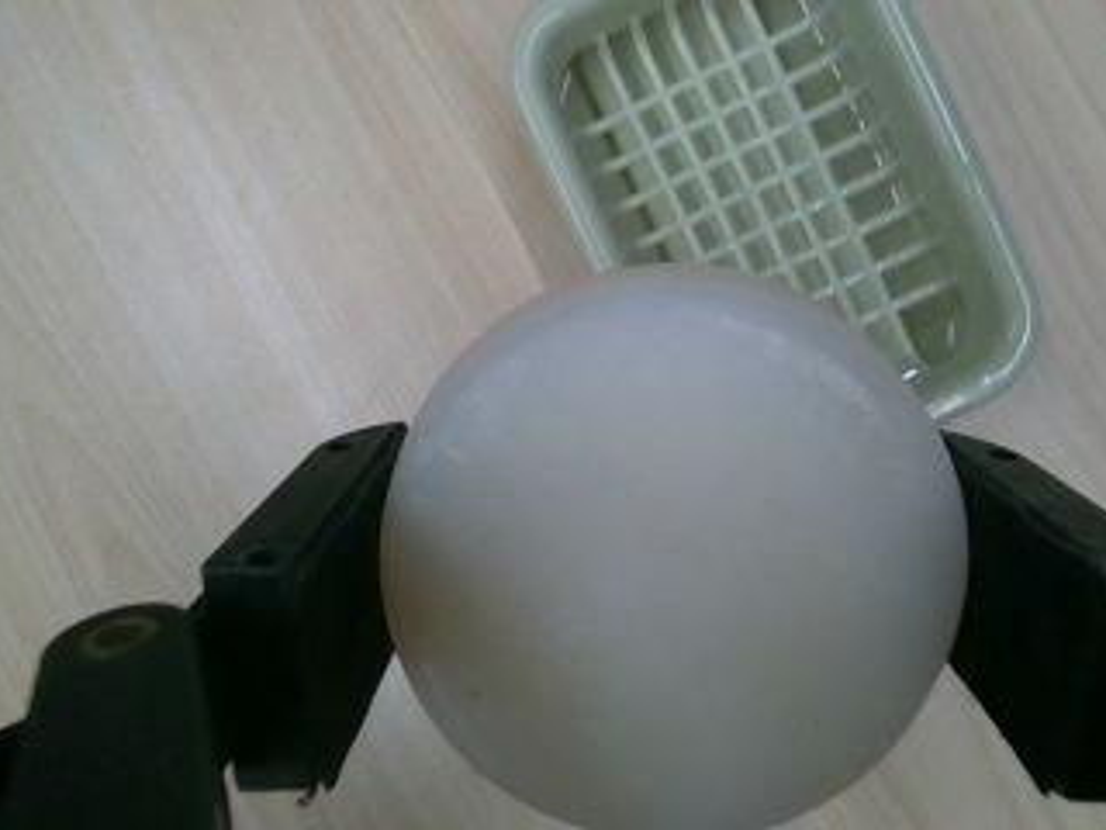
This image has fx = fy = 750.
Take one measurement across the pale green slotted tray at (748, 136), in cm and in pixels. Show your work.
True size ≈ 9.4 cm
Opposite edges: (565, 209), (997, 209)
Size in the image = 997 − 565 = 432 px
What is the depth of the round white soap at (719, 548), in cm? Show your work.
True size ≈ 6.2 cm
Opposite edges: (385, 548), (962, 548)
Size in the image = 962 − 385 = 577 px
Depth = focal length × true size ÷ size in the image = 750 × 6.2 ÷ 577 = 8.1 cm
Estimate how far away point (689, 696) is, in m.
0.077
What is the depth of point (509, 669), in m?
0.079
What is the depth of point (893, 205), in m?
0.179
